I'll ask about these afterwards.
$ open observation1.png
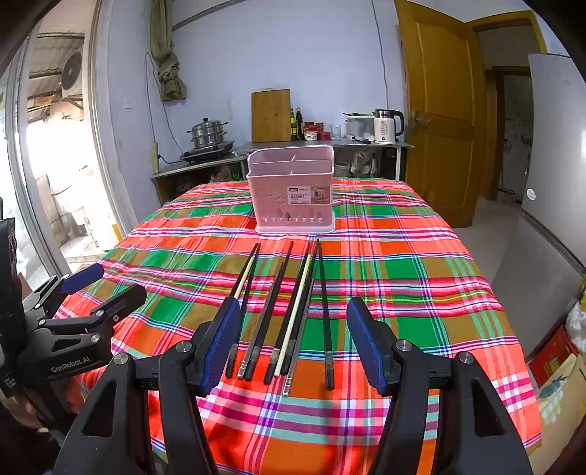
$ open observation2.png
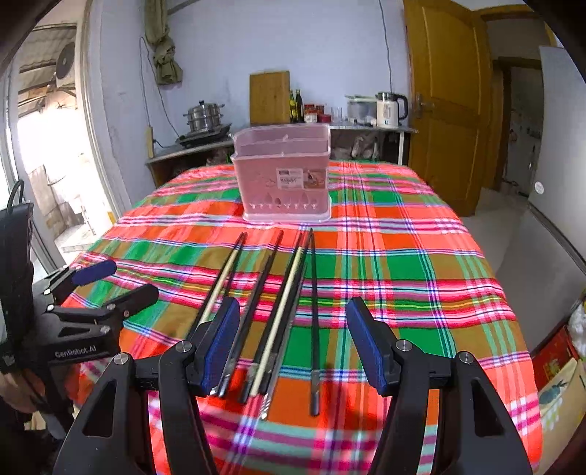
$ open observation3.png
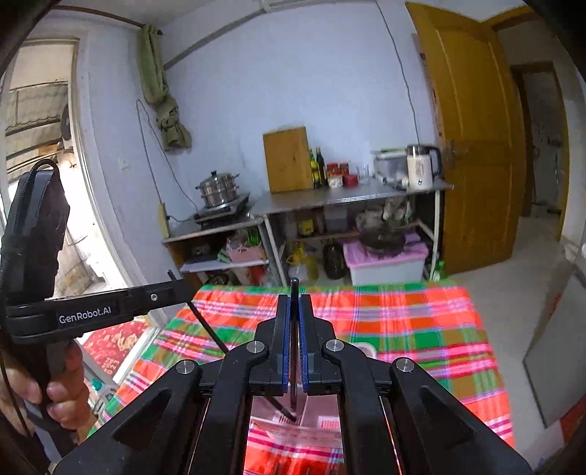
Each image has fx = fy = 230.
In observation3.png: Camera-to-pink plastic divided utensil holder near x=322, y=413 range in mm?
262 mm from the camera.
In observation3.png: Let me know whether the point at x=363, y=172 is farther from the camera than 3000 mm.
no
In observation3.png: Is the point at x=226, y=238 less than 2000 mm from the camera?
yes
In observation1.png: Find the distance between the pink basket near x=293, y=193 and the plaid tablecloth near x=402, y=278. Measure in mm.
About 218 mm apart.
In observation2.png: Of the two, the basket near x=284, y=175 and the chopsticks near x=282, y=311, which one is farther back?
Farther: the basket
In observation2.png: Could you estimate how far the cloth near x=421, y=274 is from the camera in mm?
Close to 232 mm.
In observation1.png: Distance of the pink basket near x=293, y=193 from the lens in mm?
Roughly 371 mm.
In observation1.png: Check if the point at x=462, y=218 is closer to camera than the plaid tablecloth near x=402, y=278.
no
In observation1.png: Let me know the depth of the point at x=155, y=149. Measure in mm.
Roughly 1315 mm.
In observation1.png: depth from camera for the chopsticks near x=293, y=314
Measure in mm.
Roughly 247 mm.
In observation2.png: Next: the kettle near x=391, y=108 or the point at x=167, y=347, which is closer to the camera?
The point at x=167, y=347 is nearer the lens.
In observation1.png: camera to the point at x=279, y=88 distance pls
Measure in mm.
It's 1483 mm away.
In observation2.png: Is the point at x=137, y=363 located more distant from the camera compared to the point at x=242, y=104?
no
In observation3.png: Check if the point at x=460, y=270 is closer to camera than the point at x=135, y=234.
no
